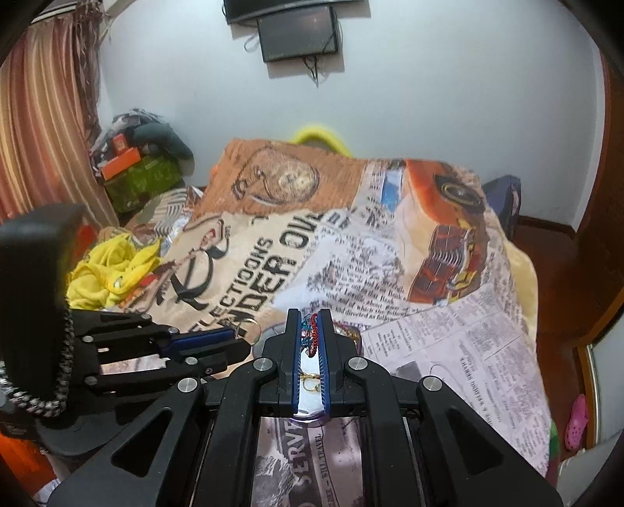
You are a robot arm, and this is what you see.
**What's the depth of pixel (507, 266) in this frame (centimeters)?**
Roughly 31 centimeters

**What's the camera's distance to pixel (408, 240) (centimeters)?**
Roughly 37 centimeters

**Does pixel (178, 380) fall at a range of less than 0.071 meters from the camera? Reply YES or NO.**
NO

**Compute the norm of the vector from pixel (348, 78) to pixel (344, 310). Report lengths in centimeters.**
Roughly 123 centimeters

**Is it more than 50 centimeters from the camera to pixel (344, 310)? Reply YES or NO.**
NO

